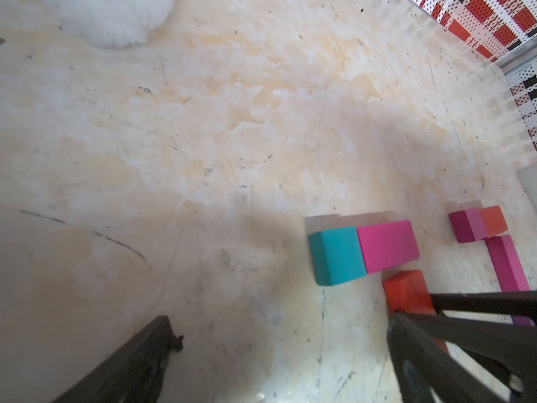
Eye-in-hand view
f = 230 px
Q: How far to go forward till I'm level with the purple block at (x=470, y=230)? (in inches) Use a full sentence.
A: The gripper's remaining advance to be level with the purple block at (x=470, y=230) is 4.8in.
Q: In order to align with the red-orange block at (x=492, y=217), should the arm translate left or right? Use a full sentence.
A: Aligning the TCP with the red-orange block at (x=492, y=217) requires a shift to the right.
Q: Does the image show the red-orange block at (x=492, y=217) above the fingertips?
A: Yep.
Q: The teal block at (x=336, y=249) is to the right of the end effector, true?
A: Yep
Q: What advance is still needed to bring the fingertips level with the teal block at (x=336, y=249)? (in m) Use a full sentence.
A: Ignoring sideways offset, the teal block at (x=336, y=249) is ahead of the fingertips along the approach axis by 0.046m.
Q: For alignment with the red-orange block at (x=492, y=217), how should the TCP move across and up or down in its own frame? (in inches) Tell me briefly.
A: Go 9.4in right and 1.6in down.
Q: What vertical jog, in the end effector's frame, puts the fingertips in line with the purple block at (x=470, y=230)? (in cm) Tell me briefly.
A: The gripper should go 3.8cm down.
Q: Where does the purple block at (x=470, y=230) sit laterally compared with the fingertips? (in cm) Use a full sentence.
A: Measured left/right from the fingertips, the purple block at (x=470, y=230) sits 18.9cm right.
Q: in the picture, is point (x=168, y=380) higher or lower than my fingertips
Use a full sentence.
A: Point (x=168, y=380) is lower in the picture.
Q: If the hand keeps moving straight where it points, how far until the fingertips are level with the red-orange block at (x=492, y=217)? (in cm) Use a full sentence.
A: The red-orange block at (x=492, y=217) lies ahead of the gripper tips, along the gripper axis, by 15.2cm.
